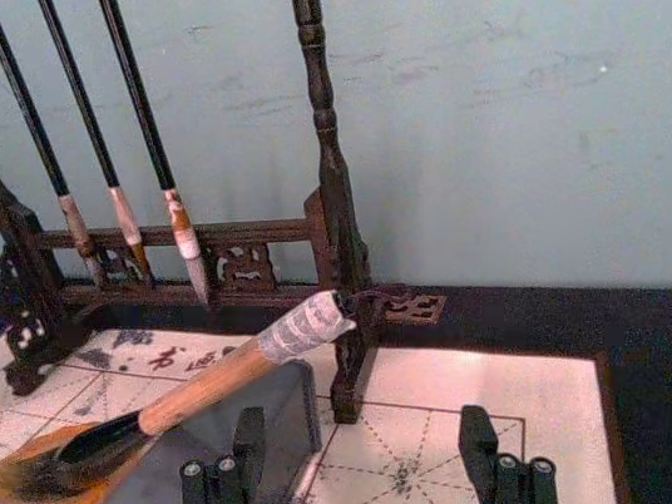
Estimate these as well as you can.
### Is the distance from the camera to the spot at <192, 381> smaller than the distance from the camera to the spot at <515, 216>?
yes

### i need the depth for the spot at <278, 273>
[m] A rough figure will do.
Estimated at 0.45 m.

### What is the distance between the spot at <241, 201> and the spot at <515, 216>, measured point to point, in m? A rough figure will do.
I get 0.23 m.

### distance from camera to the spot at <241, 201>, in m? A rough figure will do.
I'd estimate 0.44 m.

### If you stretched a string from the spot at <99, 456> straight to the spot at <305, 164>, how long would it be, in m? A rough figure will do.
Straight line: 0.26 m.

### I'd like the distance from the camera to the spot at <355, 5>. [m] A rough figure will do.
It's about 0.33 m away.

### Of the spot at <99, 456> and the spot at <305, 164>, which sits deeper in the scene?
The spot at <305, 164> is further.

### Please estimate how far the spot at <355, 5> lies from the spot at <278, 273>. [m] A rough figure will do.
Around 0.23 m.

